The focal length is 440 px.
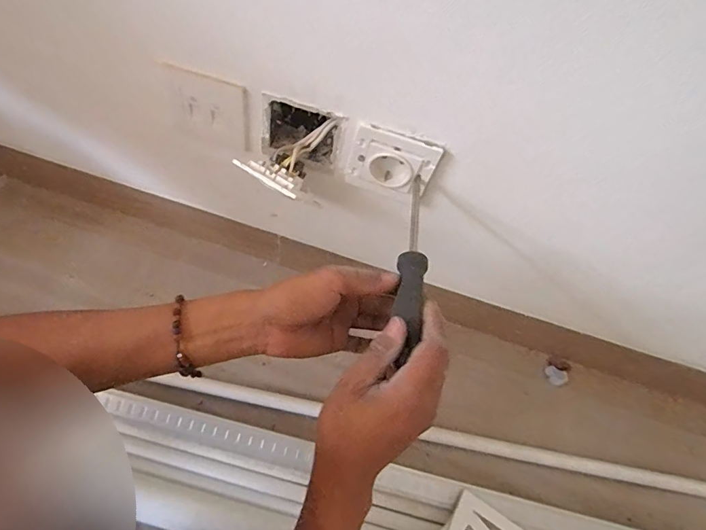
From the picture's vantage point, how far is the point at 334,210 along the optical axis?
22.72 inches

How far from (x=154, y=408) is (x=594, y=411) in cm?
63.1

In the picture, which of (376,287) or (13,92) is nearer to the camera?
(376,287)

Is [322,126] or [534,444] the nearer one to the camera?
[322,126]

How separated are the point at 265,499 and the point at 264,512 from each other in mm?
23

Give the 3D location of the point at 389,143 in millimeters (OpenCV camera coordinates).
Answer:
(34, -117, 427)

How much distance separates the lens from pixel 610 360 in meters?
0.696

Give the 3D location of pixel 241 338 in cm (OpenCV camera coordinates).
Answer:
(-9.1, 5.9, 34.5)

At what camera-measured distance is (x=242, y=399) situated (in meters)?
0.609

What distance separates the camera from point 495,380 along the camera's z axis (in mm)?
685

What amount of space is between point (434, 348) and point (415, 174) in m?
0.189

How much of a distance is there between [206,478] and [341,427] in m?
0.327

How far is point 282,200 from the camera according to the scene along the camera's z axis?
0.580m

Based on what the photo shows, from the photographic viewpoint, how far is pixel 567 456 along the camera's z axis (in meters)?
0.650

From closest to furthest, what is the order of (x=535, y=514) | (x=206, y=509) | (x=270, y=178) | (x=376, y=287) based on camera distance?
(x=376, y=287)
(x=270, y=178)
(x=206, y=509)
(x=535, y=514)

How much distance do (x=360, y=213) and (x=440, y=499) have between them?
0.379 meters

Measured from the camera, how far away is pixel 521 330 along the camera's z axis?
0.694 meters

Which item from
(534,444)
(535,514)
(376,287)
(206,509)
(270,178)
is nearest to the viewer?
(376,287)

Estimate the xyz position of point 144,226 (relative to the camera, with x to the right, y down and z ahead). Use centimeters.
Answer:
(-34.6, -6.3, 69.2)

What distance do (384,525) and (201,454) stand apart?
0.251 meters

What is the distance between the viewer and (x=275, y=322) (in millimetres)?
347

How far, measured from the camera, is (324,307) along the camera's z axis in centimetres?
35.4

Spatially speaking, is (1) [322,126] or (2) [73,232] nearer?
(1) [322,126]
